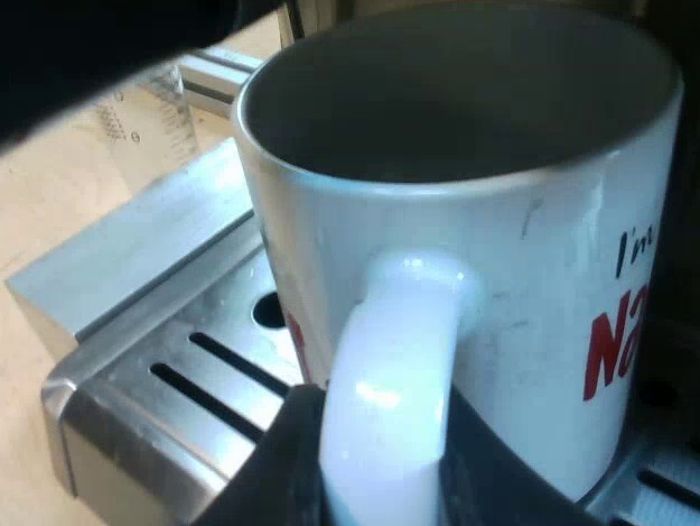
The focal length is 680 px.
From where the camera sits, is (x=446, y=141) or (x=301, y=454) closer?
(x=301, y=454)

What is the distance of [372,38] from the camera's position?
0.522ft

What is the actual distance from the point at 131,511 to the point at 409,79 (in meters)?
0.145

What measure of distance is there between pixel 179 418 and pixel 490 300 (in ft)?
0.387

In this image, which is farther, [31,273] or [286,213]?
[31,273]

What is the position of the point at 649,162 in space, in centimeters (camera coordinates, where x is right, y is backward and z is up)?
(4.9, -11.2, 1.6)

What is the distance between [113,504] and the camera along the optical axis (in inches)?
8.20

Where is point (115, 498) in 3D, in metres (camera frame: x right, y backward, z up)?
(-0.069, -0.204, -0.070)

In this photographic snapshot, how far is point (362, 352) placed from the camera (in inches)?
3.56

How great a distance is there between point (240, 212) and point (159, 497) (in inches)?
4.91

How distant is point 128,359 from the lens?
21.6cm

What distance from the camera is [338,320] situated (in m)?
0.123

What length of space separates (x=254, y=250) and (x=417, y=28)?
0.116 meters

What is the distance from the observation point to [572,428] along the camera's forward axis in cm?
14.0

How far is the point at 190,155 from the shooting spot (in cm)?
35.3

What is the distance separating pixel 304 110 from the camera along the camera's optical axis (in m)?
0.158

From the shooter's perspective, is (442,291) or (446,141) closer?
(442,291)
